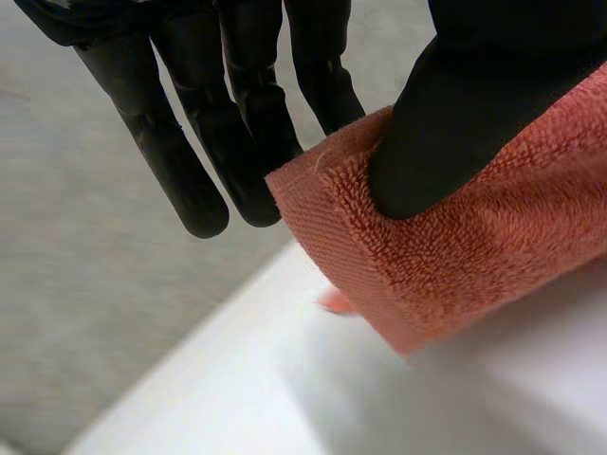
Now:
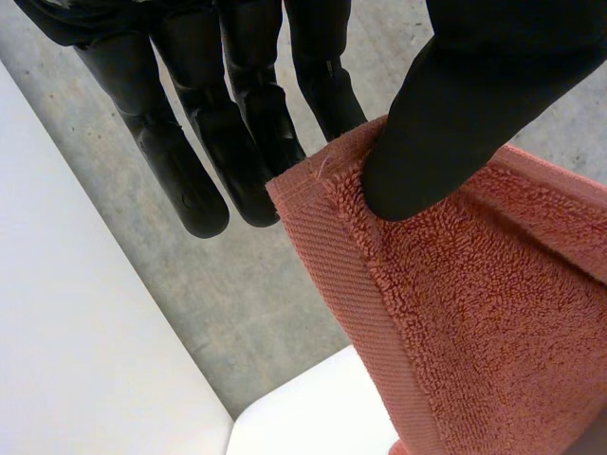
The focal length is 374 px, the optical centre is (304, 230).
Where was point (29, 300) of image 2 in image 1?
out of view
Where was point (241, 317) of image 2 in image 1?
[32, 338]
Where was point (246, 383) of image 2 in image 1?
[60, 421]
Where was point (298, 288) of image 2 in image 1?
[106, 284]
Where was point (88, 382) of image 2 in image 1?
out of view
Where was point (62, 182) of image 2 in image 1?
out of view
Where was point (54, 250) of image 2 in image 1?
out of view
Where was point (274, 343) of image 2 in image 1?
[90, 360]
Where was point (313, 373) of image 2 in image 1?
[146, 384]
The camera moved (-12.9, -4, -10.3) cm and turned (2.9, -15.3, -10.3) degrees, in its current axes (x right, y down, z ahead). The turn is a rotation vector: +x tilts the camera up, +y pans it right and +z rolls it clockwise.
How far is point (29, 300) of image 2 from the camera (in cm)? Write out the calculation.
In image 1: out of view, so can't triangulate
Depth by eye ≈ 39.0 cm
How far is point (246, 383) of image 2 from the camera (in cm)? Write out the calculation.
In image 1: (60, 421)
Lens distortion: small
Corrected for the turn = (60, 421) rotated by (-2.9, 15.3, 10.3) degrees = (153, 385)
Parallax in x = 153 − 246 = -93 px
Pixels from centre = 153 − 304 = -151 px
Depth = (focal length × move right − pixels from centre × move ahead) ÷ parallax = (374 × (-12.9) − (-151) × (-10.3)) ÷ (-93) = (-4824.6 − 1555.3) ÷ (-93) = -6379.9 ÷ (-93) = 68.6 cm
